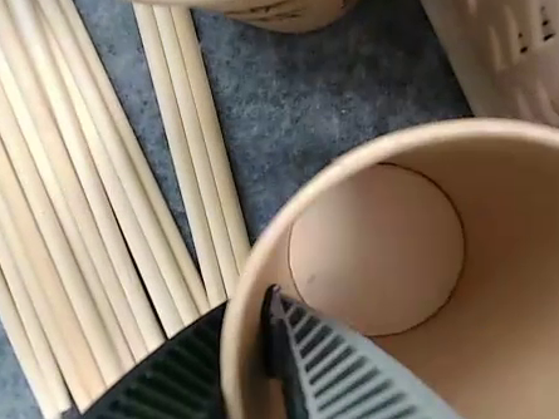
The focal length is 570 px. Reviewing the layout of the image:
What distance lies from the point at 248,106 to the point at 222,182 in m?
0.02

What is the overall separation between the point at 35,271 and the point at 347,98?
11.4 cm

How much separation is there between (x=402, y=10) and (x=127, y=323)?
128mm

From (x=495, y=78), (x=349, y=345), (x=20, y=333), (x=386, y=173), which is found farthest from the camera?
(x=20, y=333)

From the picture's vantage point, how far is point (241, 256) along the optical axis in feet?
0.57

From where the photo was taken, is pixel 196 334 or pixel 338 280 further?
pixel 338 280

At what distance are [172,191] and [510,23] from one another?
0.348 ft

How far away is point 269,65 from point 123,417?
0.369 ft

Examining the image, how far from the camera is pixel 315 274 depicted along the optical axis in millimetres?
173

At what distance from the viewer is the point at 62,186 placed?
0.599 feet

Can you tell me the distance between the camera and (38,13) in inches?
7.11

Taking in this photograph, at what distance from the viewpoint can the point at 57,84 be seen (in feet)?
0.59

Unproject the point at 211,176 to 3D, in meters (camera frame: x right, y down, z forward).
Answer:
(-0.021, -0.010, 0.175)

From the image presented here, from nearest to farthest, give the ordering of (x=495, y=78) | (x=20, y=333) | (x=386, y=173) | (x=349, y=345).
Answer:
(x=349, y=345), (x=495, y=78), (x=386, y=173), (x=20, y=333)

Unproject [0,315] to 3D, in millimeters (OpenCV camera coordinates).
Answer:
(-91, 35, 188)

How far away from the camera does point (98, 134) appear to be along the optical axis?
0.18 meters

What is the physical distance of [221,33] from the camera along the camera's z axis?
0.564 ft

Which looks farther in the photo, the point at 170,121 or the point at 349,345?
the point at 170,121

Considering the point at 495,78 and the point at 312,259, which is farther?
the point at 312,259

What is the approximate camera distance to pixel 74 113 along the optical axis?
0.593 feet

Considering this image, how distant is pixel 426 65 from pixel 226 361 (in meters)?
0.11

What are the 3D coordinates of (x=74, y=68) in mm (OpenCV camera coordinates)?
(-63, -44, 179)

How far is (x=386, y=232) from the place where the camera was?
0.550 ft
